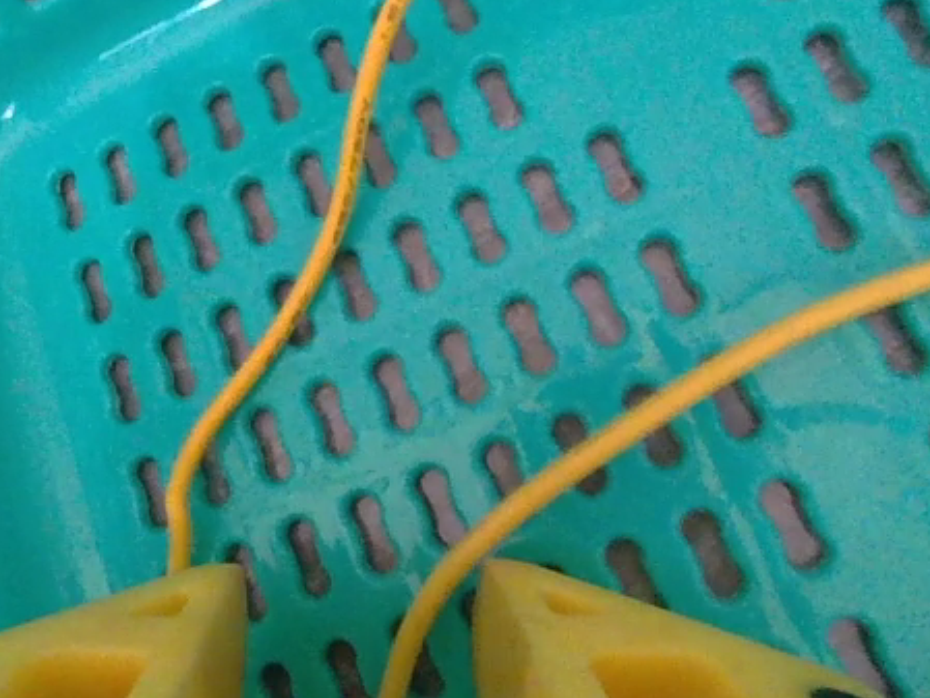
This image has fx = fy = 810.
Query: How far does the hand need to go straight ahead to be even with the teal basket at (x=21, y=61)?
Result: 8.4 cm
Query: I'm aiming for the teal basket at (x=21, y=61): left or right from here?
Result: left
